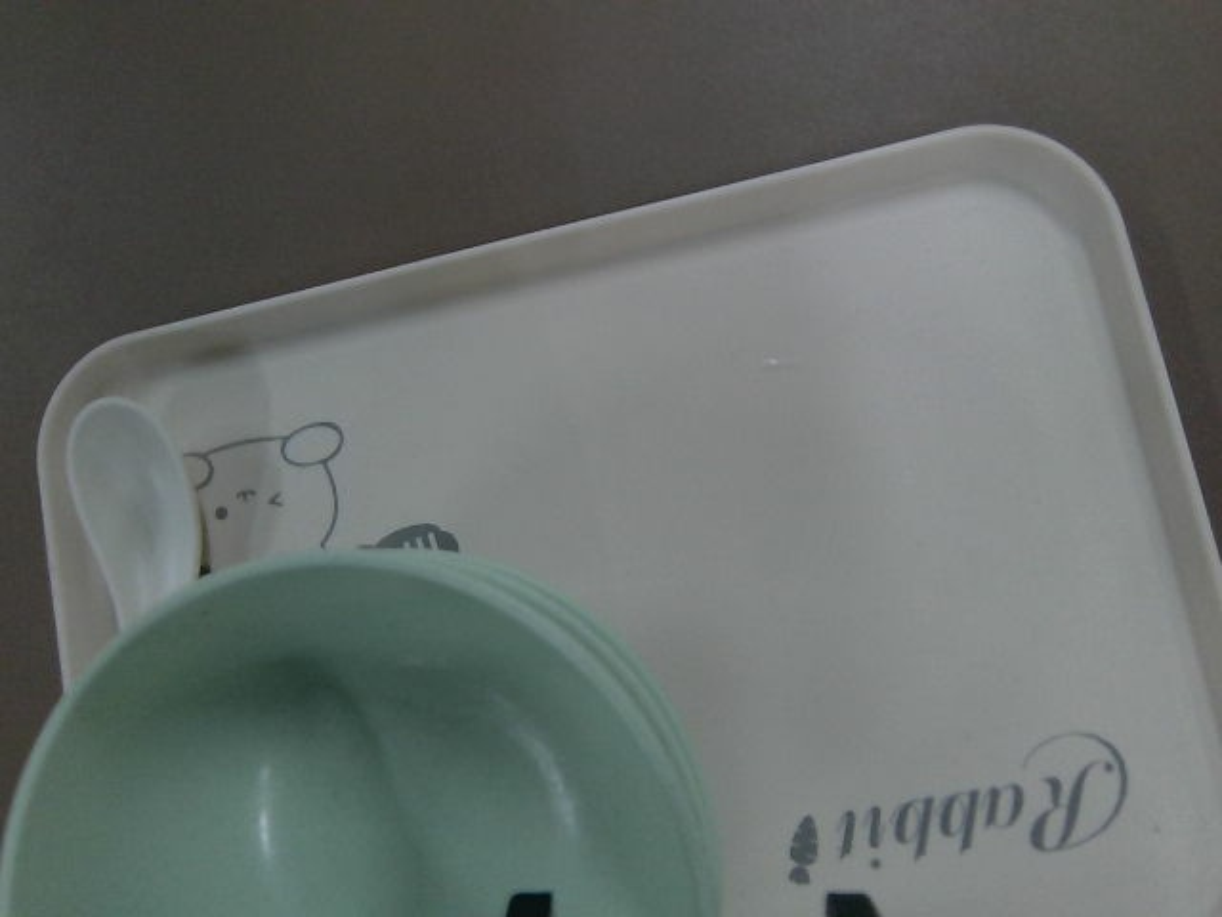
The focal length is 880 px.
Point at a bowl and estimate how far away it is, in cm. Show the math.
Position in the image: (388, 734)
Opposite edges: (42, 733), (682, 733)
Size in pixels = 682 − 42 = 640 px
Physical size ≈ 14.4 cm
Depth = focal length × physical size ÷ size in pixels = 880 × 14.4 ÷ 640 = 19.8 cm
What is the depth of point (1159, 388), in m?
0.223
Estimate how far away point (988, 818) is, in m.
0.224
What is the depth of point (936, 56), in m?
0.247
